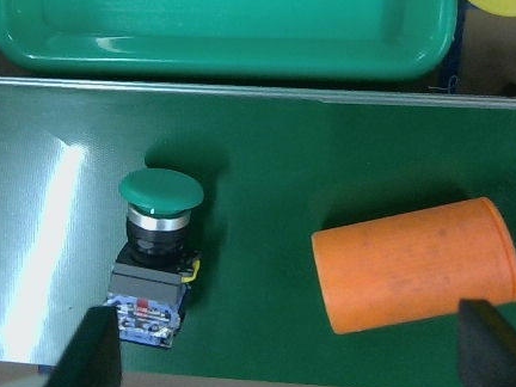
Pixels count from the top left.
If the smooth orange cylinder near (x=399, y=269) were slid straight up to the top edge of the photo, would it still be in the right half?
Answer: yes
If someone pokes the left side of the smooth orange cylinder near (x=399, y=269) from the camera's perspective, does it slide farther or closer with respect to the domed green cap near (x=165, y=192)?
Answer: farther
If someone wants the gripper to back off from the domed green cap near (x=165, y=192), which way, left or right, should they move it in the camera's view?
Answer: right
If pixel rows were numbered from the bottom of the photo upward, which of the smooth orange cylinder near (x=399, y=269) or the domed green cap near (x=165, y=192) would sit on a higher-numbered row?
Answer: the domed green cap
